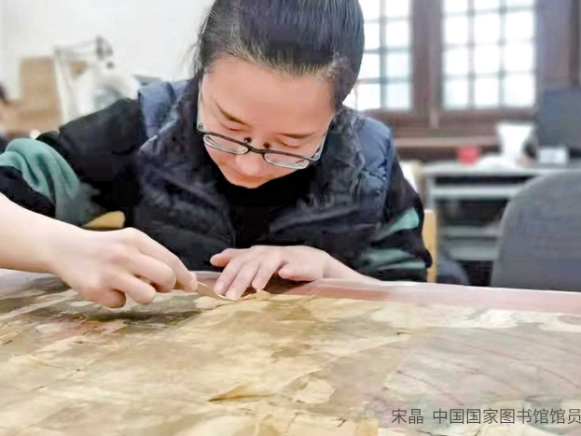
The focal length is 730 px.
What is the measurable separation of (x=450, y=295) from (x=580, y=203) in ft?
2.08

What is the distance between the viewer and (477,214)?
144 inches

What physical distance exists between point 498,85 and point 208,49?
126 inches

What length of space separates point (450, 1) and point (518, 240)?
9.43ft

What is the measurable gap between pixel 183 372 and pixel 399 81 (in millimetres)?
3708

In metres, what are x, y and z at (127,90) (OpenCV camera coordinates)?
(-0.46, -0.36, 2.04)

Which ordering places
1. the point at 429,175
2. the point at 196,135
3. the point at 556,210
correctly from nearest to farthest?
the point at 196,135 → the point at 556,210 → the point at 429,175

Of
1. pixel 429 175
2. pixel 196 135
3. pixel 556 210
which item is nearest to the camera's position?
pixel 196 135

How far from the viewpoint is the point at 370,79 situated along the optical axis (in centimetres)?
407

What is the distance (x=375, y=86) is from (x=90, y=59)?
1884 mm

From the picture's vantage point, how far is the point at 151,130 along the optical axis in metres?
1.11

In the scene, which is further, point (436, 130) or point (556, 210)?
point (436, 130)

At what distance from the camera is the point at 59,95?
2.66 m

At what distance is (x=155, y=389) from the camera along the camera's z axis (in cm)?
48

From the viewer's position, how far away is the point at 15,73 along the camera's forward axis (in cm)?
402

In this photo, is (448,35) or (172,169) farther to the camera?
(448,35)

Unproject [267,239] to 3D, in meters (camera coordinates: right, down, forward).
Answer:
(-0.04, 0.03, 1.13)

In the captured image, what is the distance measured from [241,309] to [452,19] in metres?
3.51

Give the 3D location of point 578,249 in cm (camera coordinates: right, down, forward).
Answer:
(50, 6, 128)

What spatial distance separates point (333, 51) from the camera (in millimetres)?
888

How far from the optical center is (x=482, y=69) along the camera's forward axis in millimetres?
3882

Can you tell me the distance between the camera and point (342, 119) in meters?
1.10

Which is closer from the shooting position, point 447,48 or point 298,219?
point 298,219
